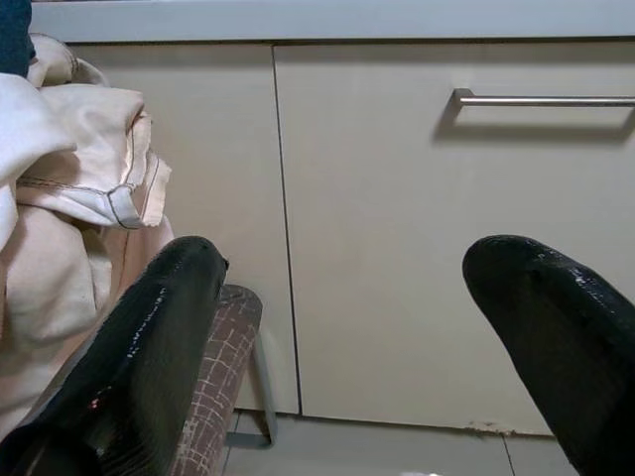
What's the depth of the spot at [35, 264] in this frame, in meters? 0.187 m.
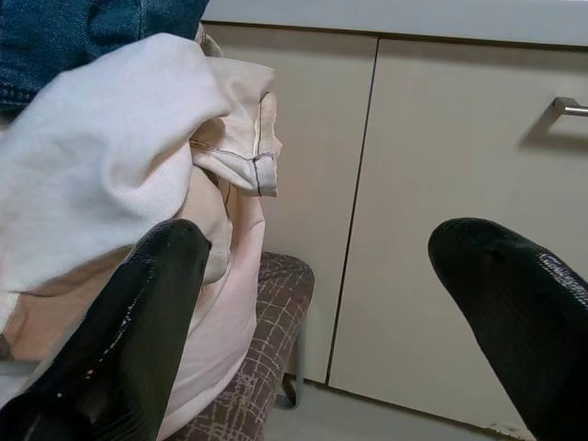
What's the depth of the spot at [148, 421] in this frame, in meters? 0.066 m.
